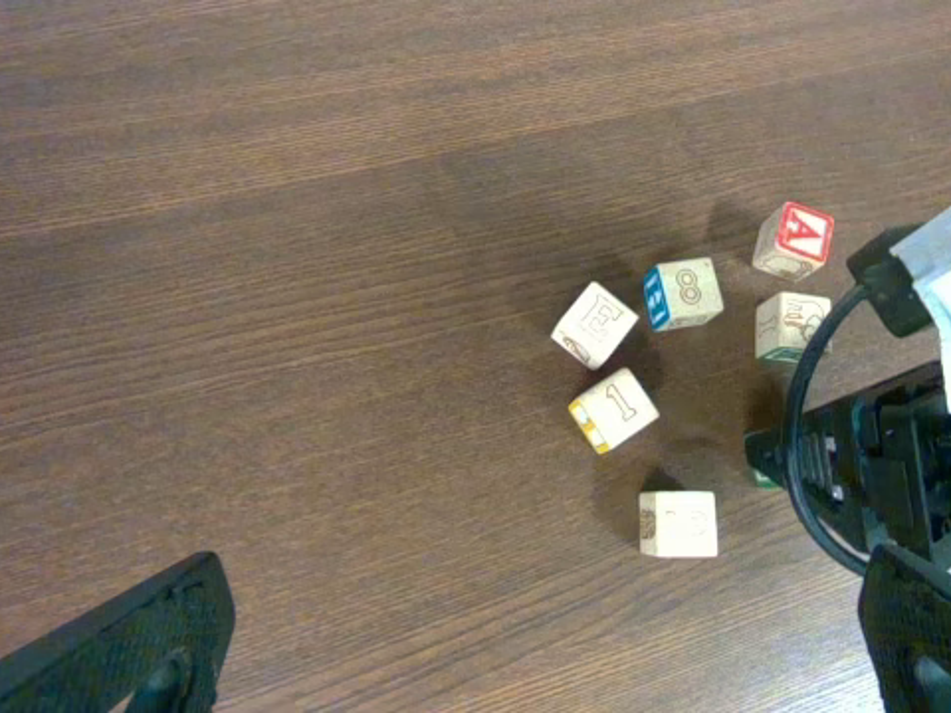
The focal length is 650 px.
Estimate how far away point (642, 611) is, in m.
0.324
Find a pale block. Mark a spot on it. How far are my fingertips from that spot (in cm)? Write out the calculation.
Where the fingertips would meet: pixel (544, 585), depth ≈ 9.5 cm
Pale block: pixel (591, 329), depth ≈ 32.4 cm
Ahead = object depth − fingertip depth = 32.4 − 9.5 = 22.9 cm
Right of the fingertips ≈ 2.1 cm
Down from the fingertips ≈ -4.8 cm
Distance = √(ahead² + right² + down²) = √(22.9² + 2.1² + (-4.8)²) = 23.5 cm
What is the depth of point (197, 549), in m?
0.302
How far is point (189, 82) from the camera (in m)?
0.360
